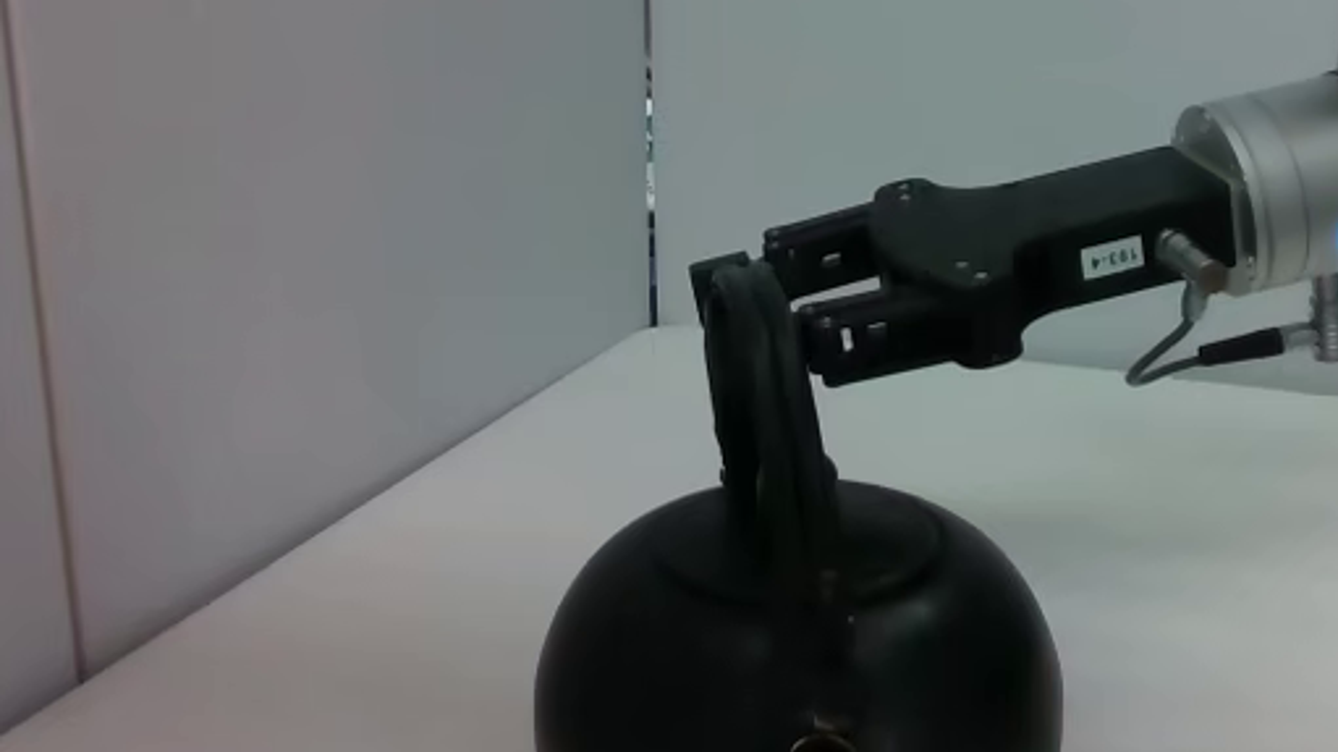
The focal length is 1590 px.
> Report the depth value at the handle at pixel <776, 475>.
365 mm
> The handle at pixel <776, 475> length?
79 mm
